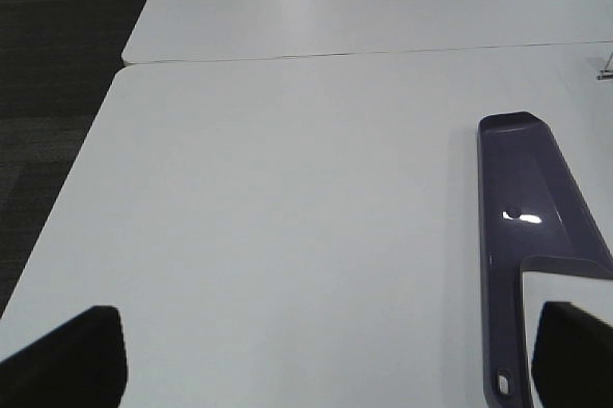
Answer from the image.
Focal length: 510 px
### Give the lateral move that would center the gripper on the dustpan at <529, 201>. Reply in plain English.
Centering the tool tip on the dustpan at <529, 201> calls for a sideways translation of 7.5 in to the right.

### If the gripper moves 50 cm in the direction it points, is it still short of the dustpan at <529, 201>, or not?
No

